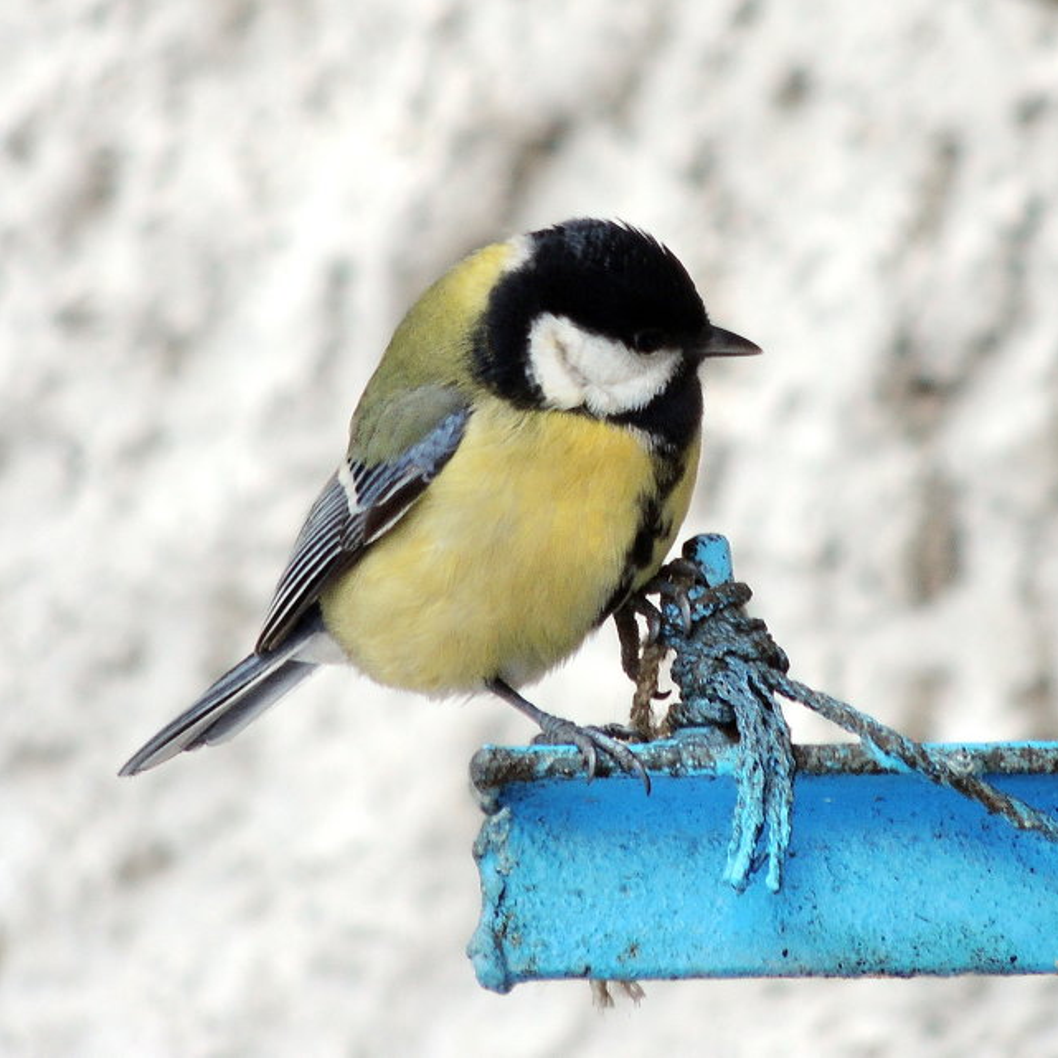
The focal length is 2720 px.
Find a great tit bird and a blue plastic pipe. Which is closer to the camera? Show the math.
Great tit bird: at (494, 482), depth ~ 48.4 cm
Blue plastic pipe: at (969, 864), depth ~ 38.8 cm
Depths: 38.8 < 48.4
Closer: blue plastic pipe
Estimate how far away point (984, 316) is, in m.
0.602
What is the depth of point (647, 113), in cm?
61.3
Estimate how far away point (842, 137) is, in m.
0.611
